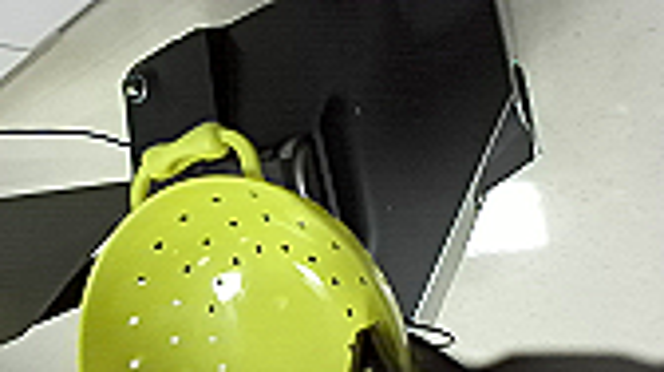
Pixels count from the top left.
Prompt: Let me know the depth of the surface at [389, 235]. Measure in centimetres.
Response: Roughly 42.8 centimetres from the viewpoint.

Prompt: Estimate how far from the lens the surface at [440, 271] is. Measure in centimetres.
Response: I'd say 41.7 centimetres.

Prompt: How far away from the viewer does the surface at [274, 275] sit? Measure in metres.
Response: 0.150 metres from the camera.

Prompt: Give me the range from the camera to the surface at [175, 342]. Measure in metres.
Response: Looks like 0.148 metres.

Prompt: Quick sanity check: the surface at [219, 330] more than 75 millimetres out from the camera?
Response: yes

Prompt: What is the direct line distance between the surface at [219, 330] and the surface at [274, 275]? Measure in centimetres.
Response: About 3.4 centimetres, straight-line.

